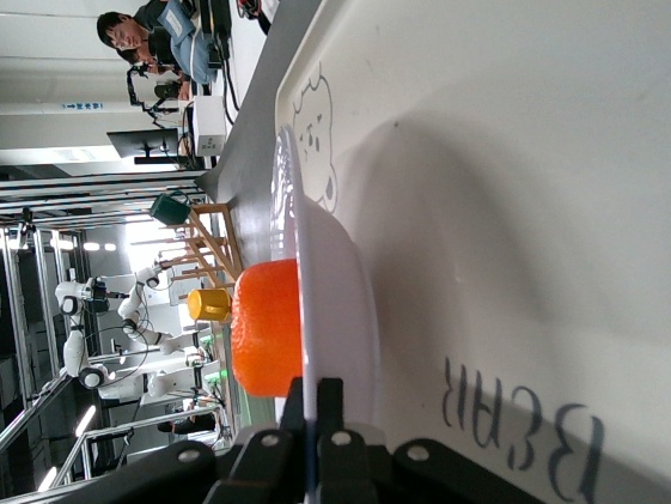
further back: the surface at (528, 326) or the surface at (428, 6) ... the surface at (428, 6)
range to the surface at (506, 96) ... 14 cm
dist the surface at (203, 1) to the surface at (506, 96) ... 87 cm
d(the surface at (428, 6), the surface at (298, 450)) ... 16 cm
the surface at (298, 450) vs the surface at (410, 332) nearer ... the surface at (298, 450)
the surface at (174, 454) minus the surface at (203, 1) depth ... -73 cm
